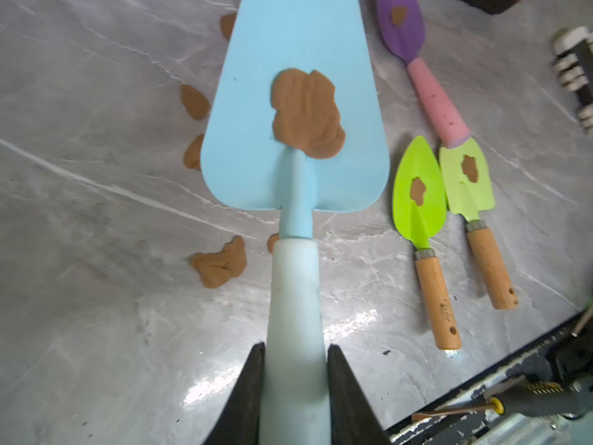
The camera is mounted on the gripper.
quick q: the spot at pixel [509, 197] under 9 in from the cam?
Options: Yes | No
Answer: No
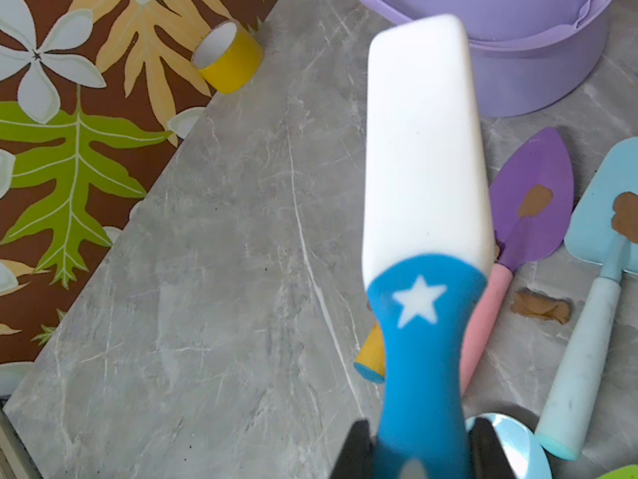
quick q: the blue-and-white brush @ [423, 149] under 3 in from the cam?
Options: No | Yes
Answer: No
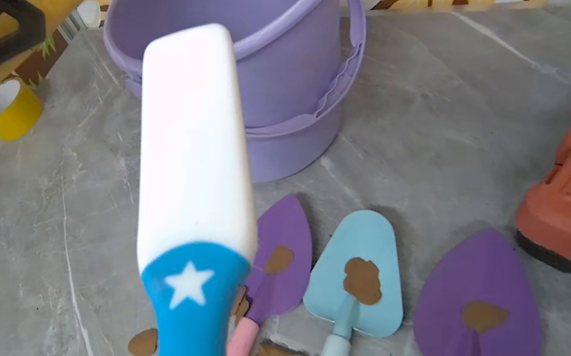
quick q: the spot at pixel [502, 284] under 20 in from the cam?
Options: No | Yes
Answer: Yes
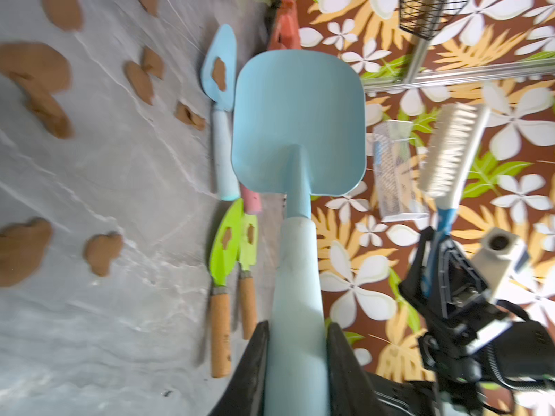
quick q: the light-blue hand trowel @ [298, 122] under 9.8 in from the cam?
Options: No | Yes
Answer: Yes
